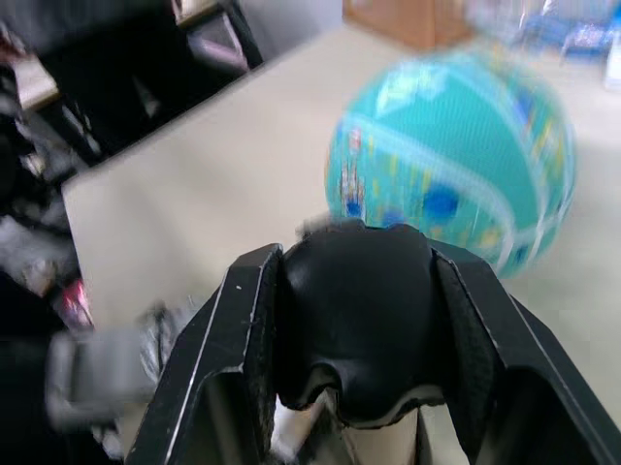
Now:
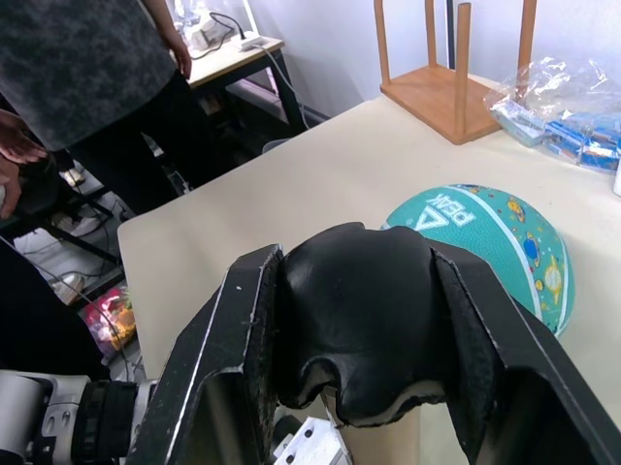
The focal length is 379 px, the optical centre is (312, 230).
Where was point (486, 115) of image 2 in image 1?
[461, 21]
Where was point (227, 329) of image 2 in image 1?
on the gripper
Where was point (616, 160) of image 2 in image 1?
[609, 43]
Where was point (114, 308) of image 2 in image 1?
hidden
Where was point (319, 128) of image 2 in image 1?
[283, 66]
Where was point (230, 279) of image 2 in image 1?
on the gripper
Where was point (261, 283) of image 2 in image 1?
on the gripper
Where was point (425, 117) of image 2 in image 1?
[393, 34]
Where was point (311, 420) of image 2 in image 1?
hidden
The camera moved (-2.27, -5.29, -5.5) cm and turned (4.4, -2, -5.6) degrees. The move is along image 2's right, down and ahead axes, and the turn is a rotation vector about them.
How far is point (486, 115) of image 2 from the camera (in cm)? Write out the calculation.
Same point in image 1: (461, 21)
Lens distortion: small
Without the rotation = (461, 21) rotated by (-4.4, 2, 5.6) degrees = (489, 70)
Disparity in y = 70 - 115 = -45 px
Pixels from centre = 70 - 230 = -160 px
Depth = (focal length * move down - pixels from centre * move ahead) / disparity = (379 * (-5.29) - (-160) * (-5.5)) / (-45) = (-2004.91 - 880) / (-45) = -2884.91 / (-45) = 64.1 cm
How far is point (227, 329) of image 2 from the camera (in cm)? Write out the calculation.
Same point in image 1: it moves with the camera, so can't triangulate
Depth ≈ 6.3 cm
